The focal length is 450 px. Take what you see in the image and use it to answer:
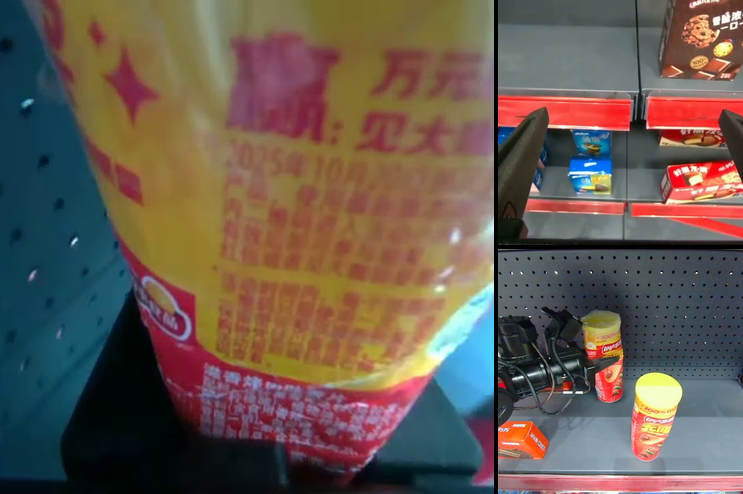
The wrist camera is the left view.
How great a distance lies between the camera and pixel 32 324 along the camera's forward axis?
0.721 feet

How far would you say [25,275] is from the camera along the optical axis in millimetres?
201

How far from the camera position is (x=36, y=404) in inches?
9.99

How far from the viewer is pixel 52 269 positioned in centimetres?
21.6

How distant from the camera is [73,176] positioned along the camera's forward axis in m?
0.201

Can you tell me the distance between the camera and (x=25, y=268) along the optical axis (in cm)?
19.9
